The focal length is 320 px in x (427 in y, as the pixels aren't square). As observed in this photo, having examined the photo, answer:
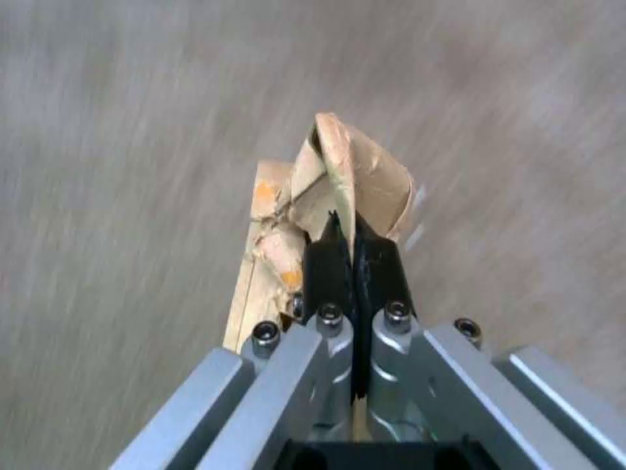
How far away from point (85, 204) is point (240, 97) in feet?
0.520

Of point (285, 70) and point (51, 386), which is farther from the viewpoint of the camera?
point (285, 70)

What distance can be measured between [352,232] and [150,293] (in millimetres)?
190

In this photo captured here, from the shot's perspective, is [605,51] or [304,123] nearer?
[304,123]

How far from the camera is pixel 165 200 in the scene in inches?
10.85

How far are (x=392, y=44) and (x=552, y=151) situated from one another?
19.6cm

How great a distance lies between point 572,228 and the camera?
30.2 centimetres

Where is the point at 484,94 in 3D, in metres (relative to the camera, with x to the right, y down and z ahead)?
(0.198, -0.123, 0.361)

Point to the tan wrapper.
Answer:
(353, 177)

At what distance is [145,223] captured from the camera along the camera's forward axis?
0.266 m

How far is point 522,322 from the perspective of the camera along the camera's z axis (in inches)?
10.29

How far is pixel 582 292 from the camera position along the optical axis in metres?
0.277

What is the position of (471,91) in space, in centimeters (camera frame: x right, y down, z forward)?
(18.3, -12.5, 36.1)

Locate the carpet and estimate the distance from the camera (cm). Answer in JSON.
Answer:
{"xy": [131, 130], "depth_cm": 30.0}

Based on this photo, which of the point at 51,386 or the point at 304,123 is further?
the point at 304,123

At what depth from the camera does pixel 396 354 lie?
3.44 inches

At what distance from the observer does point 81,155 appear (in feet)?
0.934

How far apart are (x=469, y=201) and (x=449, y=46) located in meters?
0.174

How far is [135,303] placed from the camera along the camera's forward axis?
24.0cm
